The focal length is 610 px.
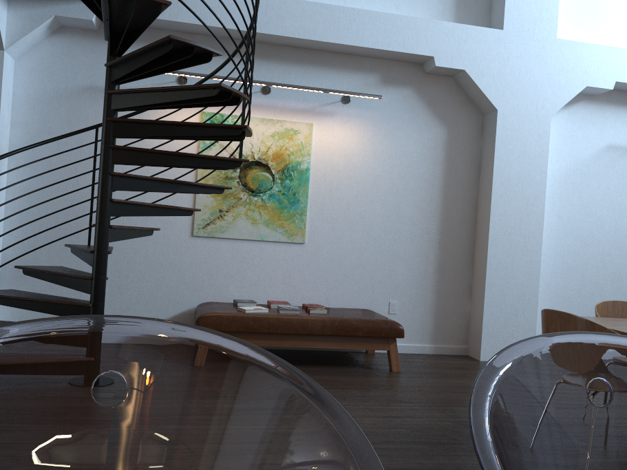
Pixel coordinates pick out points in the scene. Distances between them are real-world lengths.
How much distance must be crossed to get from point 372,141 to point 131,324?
18.6 ft

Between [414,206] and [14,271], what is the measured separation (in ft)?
12.7

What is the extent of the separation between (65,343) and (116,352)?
55mm

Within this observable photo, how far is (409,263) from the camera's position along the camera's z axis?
6.30 metres

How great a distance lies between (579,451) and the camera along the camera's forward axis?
2.60 feet

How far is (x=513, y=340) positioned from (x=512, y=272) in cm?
69

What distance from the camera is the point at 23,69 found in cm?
560

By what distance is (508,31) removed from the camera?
615 centimetres

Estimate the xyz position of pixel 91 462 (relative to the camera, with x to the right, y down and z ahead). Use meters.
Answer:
(-0.24, 0.24, 0.66)

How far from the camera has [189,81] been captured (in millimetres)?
5873

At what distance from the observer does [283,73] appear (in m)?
6.04

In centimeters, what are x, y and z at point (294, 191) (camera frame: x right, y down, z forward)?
(-18, -43, 606)

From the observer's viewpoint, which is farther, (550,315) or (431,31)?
(431,31)

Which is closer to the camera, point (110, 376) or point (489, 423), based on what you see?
point (489, 423)

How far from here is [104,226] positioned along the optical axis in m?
4.29

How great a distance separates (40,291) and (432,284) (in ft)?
12.5

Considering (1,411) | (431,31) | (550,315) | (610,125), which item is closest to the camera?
(1,411)

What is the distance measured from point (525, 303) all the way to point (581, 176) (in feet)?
5.30

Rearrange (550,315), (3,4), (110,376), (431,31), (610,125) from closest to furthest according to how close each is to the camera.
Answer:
(550,315) < (110,376) < (3,4) < (431,31) < (610,125)

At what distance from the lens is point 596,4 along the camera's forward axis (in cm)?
667

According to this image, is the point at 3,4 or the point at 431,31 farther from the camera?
the point at 431,31

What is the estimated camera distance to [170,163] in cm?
443

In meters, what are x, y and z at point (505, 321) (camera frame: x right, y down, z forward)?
(1.96, 0.88, 6.18)
